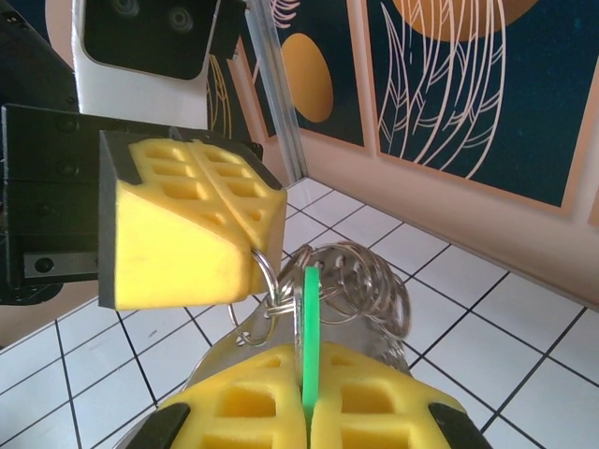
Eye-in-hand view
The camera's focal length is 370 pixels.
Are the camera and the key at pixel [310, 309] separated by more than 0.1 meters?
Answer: No.
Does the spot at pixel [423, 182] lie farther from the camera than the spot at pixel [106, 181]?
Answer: Yes.
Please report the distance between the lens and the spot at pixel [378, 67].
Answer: 0.587 meters.
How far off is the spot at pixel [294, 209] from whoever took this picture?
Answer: 0.803 meters.
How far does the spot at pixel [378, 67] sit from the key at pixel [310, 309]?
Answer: 0.612 meters.
